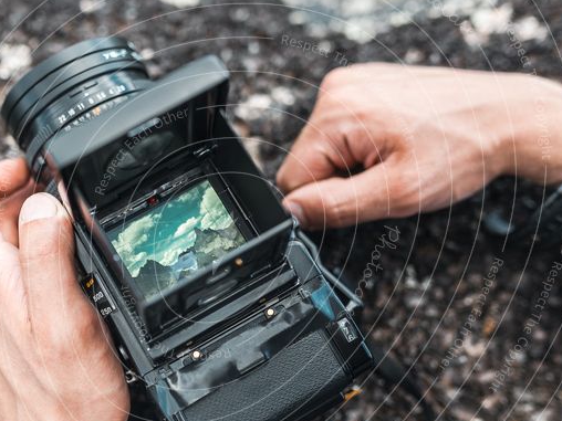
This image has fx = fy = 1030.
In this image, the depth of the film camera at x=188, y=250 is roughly 44 cm.
